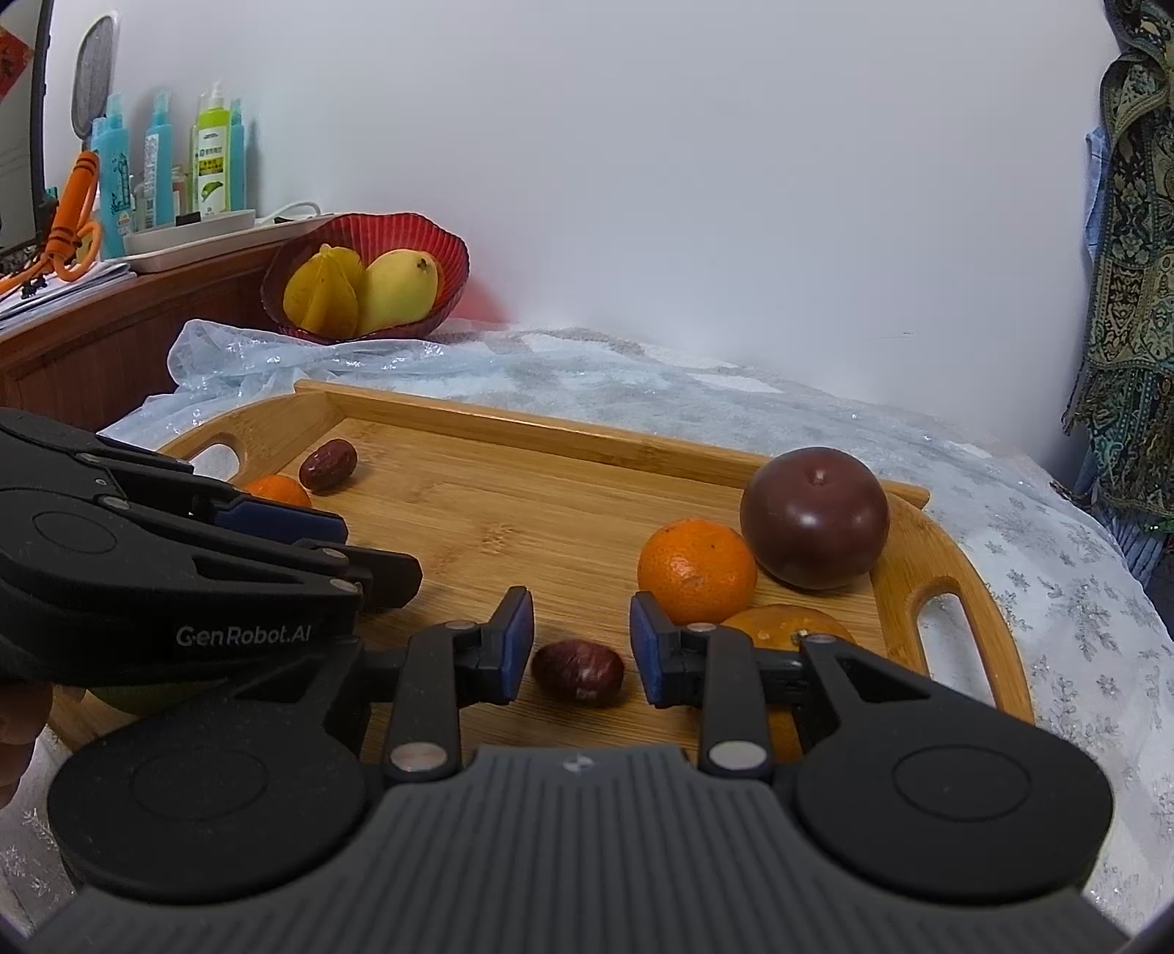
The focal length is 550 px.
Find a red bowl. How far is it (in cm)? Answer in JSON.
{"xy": [373, 236], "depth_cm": 56.1}
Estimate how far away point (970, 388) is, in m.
0.494
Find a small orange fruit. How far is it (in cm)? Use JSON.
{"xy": [698, 568], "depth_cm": 17.1}
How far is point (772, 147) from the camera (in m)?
0.455
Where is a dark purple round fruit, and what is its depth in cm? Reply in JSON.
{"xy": [813, 514], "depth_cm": 19.0}
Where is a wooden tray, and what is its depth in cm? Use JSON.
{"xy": [499, 498], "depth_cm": 24.9}
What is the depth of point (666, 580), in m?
0.174
